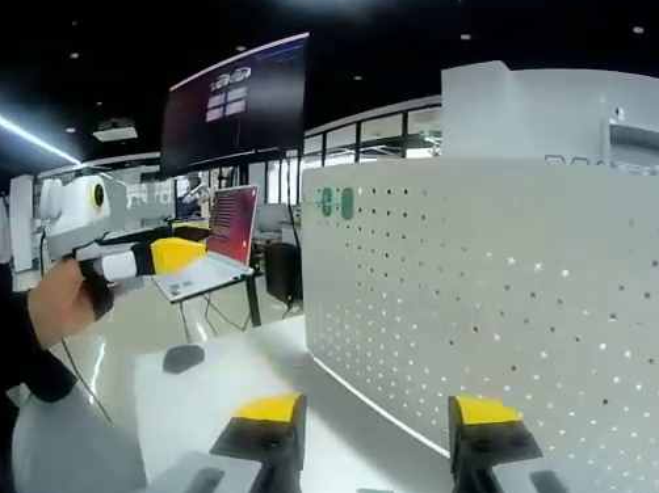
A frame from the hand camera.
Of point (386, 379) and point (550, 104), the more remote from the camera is point (550, 104).
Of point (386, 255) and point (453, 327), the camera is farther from point (386, 255).
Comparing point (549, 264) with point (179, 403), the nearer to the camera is point (549, 264).
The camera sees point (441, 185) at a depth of 0.253 metres.
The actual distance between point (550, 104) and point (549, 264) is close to 2.769 metres.
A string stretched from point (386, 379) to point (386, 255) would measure 0.179 metres.
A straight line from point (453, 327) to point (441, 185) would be 0.146 metres long.
